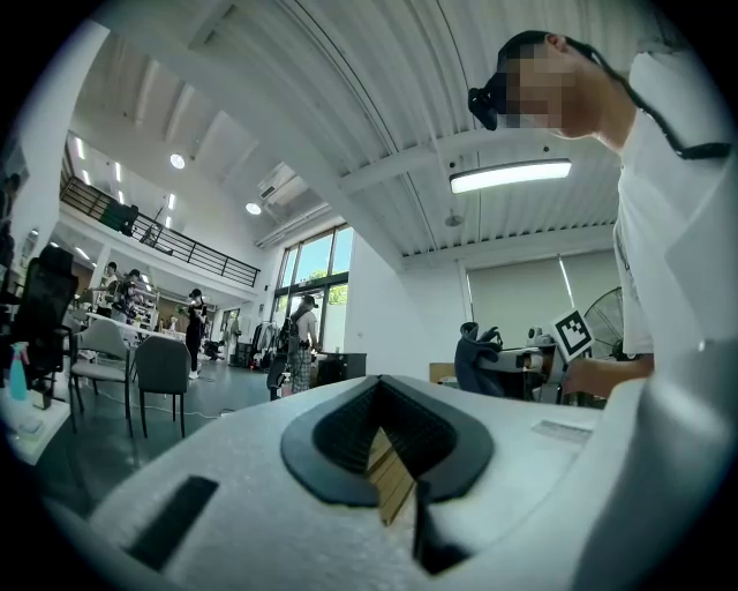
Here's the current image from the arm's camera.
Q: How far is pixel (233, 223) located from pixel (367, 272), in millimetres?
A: Approximately 5815 millimetres
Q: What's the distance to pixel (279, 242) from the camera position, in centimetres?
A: Approximately 620.9 centimetres
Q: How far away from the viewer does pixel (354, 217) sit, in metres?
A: Approximately 1.979 metres
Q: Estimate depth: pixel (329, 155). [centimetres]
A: Approximately 141.2 centimetres
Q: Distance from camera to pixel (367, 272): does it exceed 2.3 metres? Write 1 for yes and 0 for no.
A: 1
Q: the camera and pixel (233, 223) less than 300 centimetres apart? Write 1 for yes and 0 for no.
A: 0
